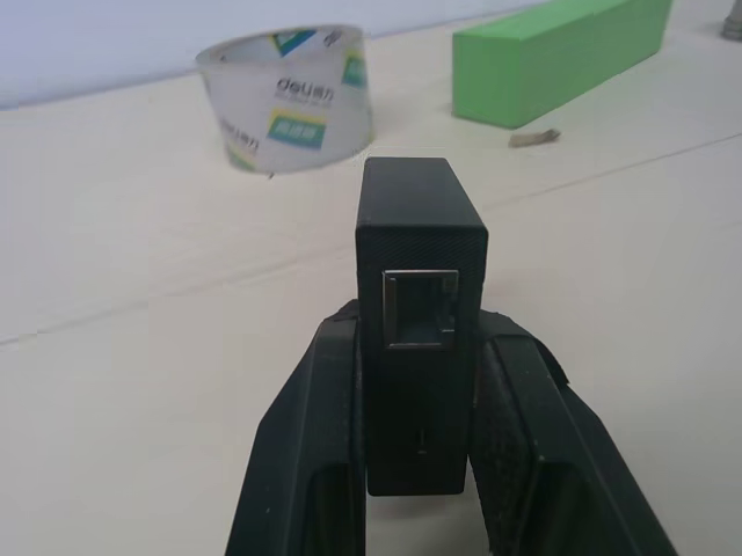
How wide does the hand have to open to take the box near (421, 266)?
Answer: 1.9 centimeters
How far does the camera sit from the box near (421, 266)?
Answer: 7.2 centimeters
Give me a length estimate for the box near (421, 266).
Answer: 7.0 centimeters
